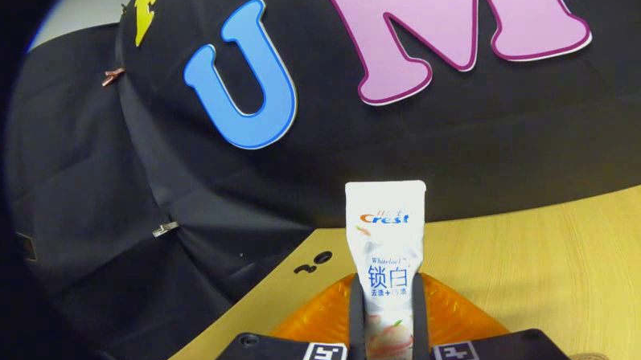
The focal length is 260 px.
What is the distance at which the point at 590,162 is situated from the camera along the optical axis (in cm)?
25.1

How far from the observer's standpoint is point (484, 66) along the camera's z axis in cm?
26.9

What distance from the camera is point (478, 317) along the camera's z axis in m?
0.08

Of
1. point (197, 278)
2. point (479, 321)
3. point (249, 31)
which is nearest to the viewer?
point (479, 321)

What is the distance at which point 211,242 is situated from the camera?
0.86 m

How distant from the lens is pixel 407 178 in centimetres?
46.8

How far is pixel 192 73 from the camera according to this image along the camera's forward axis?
1.690ft

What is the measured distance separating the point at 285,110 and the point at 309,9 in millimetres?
218

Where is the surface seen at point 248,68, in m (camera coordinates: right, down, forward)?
(-0.158, -0.245, 0.464)

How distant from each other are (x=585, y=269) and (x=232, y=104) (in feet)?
2.35

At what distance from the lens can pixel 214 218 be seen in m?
0.82

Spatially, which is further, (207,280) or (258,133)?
(207,280)

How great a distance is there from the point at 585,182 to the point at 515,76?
26.5 cm

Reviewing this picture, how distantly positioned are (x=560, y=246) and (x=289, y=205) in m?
0.62

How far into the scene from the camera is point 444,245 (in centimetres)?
44.5

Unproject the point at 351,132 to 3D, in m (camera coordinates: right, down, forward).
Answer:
(0.055, -0.095, 0.453)

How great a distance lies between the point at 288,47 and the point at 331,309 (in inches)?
17.44

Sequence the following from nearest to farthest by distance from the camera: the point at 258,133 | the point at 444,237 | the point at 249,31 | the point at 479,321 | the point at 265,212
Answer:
1. the point at 479,321
2. the point at 249,31
3. the point at 444,237
4. the point at 258,133
5. the point at 265,212

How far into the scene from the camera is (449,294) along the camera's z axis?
10.4cm

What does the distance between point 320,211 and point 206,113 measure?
0.40 meters

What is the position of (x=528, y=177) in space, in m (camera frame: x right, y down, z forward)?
(0.353, 0.000, 0.338)

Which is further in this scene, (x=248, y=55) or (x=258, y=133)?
(x=258, y=133)
